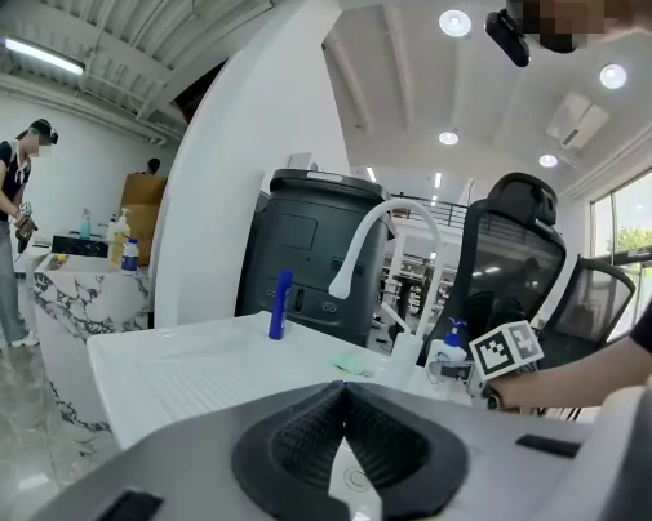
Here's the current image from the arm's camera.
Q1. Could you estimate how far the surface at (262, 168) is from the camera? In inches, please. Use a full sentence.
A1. In camera coordinates, the surface at (262, 168) has a depth of 29.3 in.

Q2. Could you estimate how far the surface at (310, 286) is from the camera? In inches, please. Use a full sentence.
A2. In camera coordinates, the surface at (310, 286) has a depth of 28.3 in.

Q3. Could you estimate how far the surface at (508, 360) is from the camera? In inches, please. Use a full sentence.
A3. In camera coordinates, the surface at (508, 360) has a depth of 6.9 in.

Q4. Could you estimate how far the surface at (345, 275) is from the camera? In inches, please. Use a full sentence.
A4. In camera coordinates, the surface at (345, 275) has a depth of 10.4 in.

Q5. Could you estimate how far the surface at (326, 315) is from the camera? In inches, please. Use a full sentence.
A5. In camera coordinates, the surface at (326, 315) has a depth of 27.8 in.

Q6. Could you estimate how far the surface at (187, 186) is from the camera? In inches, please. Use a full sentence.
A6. In camera coordinates, the surface at (187, 186) has a depth of 22.5 in.

